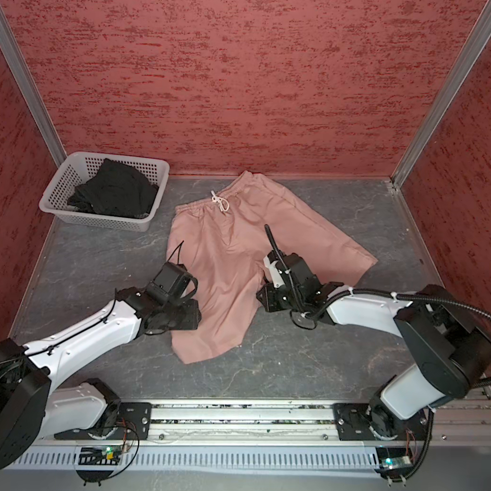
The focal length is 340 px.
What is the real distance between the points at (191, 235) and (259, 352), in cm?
39.1
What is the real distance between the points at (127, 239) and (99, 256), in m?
0.10
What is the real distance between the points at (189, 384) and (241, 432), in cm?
15.3
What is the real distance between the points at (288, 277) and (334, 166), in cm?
64.9
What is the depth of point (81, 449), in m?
0.73
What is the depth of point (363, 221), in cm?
112.3
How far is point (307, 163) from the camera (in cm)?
122.0
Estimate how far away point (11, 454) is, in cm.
42.7
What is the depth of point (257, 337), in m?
0.88
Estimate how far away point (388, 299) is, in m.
0.55
